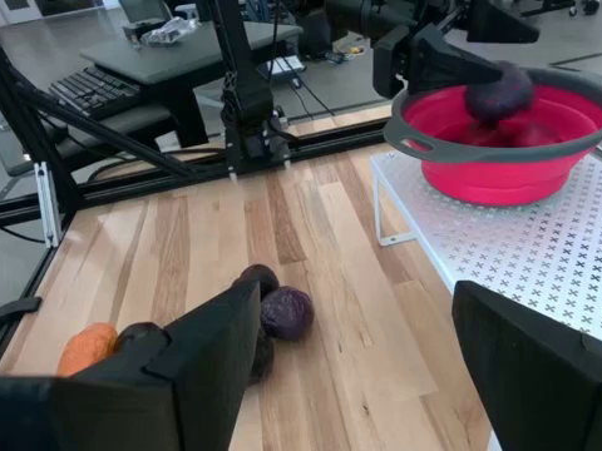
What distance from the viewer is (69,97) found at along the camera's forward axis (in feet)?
3.578

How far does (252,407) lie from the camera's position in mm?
412

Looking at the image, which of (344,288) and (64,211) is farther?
(64,211)

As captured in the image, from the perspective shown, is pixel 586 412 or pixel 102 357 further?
pixel 102 357

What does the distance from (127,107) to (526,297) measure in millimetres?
991

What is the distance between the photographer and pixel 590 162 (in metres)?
0.417

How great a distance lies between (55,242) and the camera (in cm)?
71.8

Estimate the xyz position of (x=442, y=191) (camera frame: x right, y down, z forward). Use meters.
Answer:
(0.140, -0.034, 0.397)

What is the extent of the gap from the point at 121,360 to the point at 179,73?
1.011 metres

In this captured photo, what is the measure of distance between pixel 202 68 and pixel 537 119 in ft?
2.601

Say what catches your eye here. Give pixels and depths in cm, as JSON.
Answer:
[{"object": "dark plum", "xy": [501, 93], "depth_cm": 35.8}]

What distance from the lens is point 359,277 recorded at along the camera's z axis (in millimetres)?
533

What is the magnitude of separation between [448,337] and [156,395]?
43.5 centimetres

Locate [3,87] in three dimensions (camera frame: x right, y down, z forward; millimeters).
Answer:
(-470, -219, 656)

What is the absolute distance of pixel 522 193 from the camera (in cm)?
35.6

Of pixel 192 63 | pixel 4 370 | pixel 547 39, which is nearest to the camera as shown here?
pixel 4 370

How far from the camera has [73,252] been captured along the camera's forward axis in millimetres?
694

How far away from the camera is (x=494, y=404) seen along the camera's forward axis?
0.274 feet
